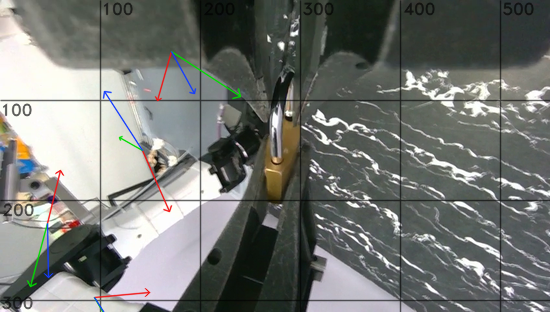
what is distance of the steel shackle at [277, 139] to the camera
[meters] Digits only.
0.140
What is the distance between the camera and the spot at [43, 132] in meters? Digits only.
2.171
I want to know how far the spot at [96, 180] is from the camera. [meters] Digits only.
2.723
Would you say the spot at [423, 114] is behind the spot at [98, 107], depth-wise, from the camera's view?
No
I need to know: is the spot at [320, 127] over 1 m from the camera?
No
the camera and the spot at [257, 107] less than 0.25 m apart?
Yes
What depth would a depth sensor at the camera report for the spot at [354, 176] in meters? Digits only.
0.518
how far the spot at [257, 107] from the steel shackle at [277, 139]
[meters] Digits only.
0.031
